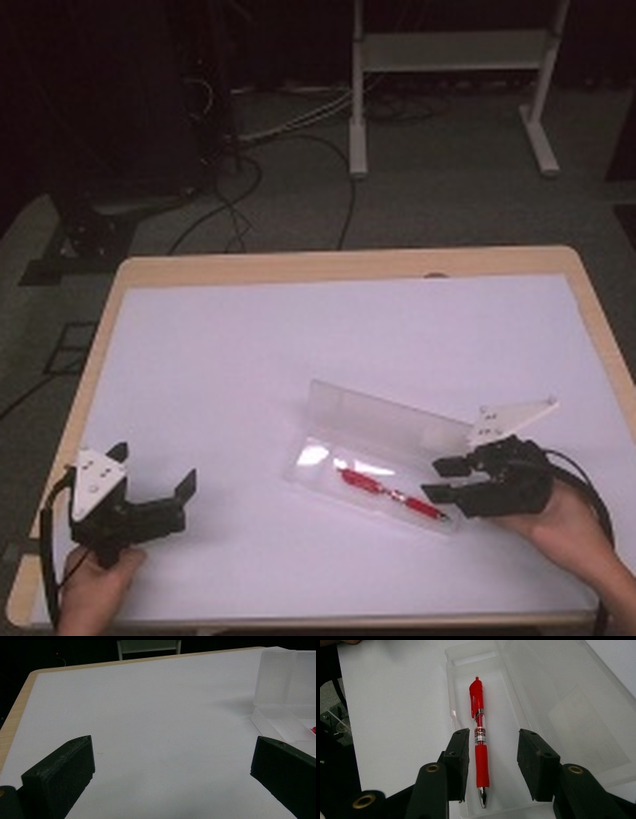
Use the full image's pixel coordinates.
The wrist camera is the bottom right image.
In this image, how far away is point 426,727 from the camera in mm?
190

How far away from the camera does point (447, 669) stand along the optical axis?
0.234 meters

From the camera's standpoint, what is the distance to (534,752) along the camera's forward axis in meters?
0.078

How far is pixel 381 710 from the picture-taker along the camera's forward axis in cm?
21.4

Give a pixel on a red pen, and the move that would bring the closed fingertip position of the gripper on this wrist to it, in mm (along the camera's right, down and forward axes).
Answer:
(480, 738), offset (-6, 2, 46)

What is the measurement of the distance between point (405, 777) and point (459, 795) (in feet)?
0.355

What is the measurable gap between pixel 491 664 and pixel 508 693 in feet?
0.192

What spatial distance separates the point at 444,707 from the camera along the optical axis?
0.200m

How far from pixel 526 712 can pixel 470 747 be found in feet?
0.242

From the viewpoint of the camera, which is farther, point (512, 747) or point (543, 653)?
point (543, 653)

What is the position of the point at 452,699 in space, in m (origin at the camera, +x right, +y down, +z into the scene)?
(-0.031, -0.037, 0.204)

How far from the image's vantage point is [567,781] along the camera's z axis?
6.2 cm

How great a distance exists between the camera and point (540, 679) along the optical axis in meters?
0.199

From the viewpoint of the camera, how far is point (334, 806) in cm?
24.0

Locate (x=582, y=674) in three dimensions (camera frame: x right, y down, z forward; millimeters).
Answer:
(125, -66, 193)

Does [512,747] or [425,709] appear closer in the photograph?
[512,747]

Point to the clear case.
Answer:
[544,707]

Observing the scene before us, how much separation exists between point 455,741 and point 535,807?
94mm

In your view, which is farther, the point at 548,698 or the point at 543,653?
the point at 543,653
